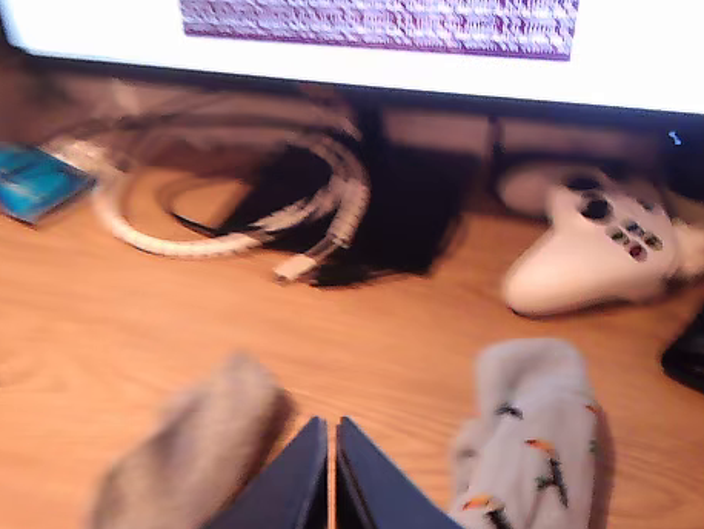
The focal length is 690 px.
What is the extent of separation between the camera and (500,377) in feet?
1.105

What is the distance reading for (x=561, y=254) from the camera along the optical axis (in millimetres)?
452

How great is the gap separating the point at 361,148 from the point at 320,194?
0.242 ft

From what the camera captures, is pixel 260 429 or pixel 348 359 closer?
pixel 260 429

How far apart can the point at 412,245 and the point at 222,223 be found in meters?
0.157

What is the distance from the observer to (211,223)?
572 mm

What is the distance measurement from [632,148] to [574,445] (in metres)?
0.326

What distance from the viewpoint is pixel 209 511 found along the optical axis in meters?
0.343

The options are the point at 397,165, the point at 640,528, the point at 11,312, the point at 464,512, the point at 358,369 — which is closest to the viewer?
the point at 464,512

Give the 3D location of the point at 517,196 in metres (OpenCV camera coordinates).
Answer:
(0.128, -0.053, 0.548)

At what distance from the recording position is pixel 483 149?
62.4 centimetres

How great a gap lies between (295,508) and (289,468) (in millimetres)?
13

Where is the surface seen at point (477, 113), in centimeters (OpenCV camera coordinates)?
(8.1, -9.8, 46.0)

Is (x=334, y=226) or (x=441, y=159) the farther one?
(x=441, y=159)

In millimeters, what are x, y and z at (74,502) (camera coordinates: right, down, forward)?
(-146, 125, 357)

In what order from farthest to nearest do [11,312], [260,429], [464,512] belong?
[11,312]
[260,429]
[464,512]

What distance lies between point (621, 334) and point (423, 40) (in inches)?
8.76

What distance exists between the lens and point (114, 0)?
20.15 inches

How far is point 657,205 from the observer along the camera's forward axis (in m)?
0.481

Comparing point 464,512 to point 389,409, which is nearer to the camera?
point 464,512

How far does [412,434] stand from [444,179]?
266 millimetres

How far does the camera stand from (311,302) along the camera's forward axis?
485 millimetres

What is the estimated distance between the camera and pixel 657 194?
0.492 metres
